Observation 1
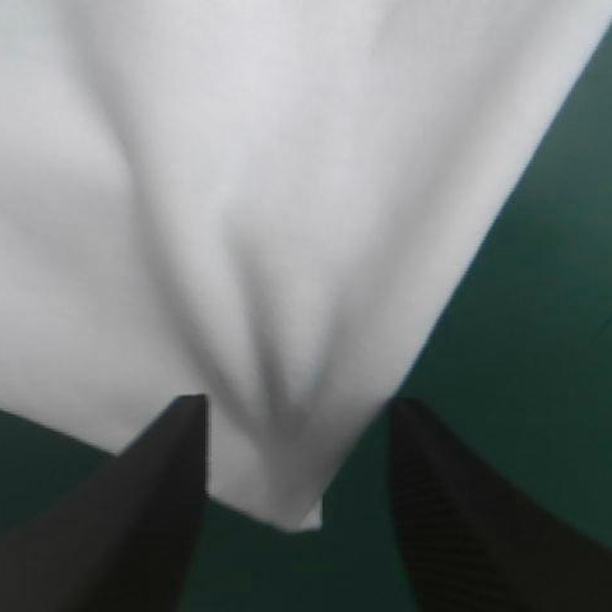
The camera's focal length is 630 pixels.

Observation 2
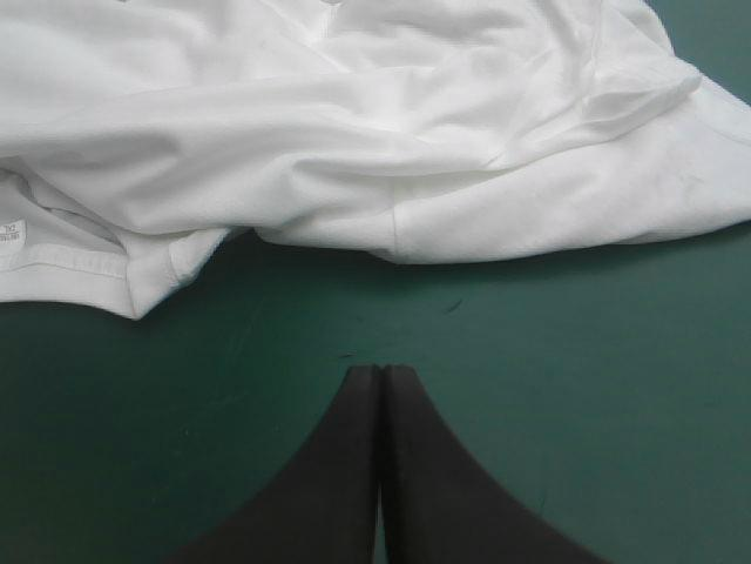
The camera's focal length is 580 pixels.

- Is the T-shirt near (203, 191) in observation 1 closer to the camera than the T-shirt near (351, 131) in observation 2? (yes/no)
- yes
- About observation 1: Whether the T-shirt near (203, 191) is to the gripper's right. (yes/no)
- no
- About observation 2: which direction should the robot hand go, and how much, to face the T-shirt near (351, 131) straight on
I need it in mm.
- left 11mm; up 39mm
